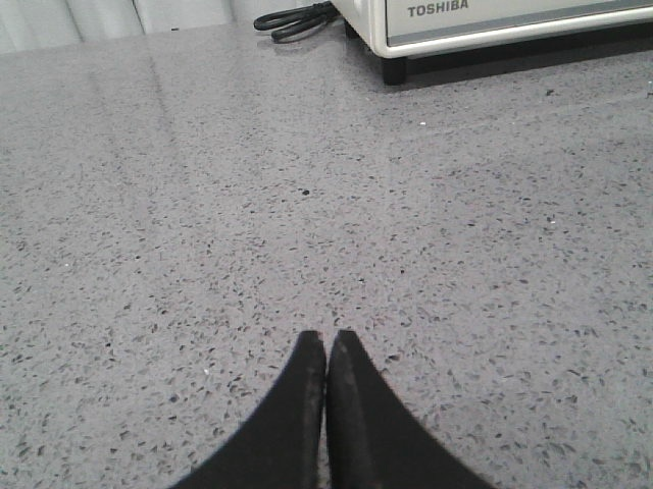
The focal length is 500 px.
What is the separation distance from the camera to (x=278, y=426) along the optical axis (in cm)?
7.4

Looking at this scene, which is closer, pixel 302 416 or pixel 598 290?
pixel 302 416

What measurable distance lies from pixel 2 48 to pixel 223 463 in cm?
68.2

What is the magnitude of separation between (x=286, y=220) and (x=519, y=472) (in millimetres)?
146

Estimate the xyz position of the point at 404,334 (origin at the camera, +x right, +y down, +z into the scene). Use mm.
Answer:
(27, 39, 177)

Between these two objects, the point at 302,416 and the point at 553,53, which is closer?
the point at 302,416

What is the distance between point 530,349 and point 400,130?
0.17m

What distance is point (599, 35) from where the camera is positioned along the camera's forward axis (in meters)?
0.38

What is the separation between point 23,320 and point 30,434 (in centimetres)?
5.9

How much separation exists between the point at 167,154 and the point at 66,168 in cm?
6.3

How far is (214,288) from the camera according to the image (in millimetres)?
208

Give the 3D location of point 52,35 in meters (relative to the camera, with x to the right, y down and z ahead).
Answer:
(-0.317, -0.219, 0.587)

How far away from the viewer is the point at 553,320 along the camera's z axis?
0.17 metres

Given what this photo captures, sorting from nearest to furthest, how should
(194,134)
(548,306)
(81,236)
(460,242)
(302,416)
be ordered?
(302,416) < (548,306) < (460,242) < (81,236) < (194,134)

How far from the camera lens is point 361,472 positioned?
0.06m

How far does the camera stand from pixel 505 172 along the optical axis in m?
0.26

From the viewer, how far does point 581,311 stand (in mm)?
177

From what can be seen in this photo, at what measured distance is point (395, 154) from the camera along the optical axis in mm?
284

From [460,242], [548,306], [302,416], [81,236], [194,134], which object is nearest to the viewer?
[302,416]

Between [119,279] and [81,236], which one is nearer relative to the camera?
[119,279]

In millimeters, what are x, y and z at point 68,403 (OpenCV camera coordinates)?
(-86, 60, 169)

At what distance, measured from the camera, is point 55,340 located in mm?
194

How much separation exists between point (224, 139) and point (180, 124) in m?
0.05
